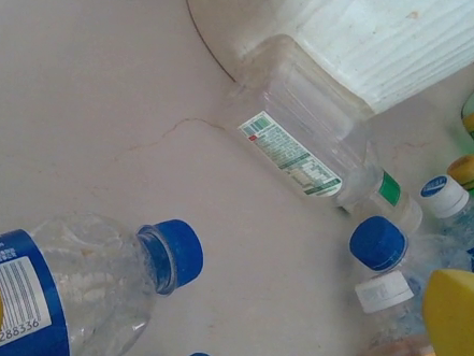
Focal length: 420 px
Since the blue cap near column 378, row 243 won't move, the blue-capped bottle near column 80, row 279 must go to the right in the image to meet it.
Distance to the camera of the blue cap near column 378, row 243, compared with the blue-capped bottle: farther.
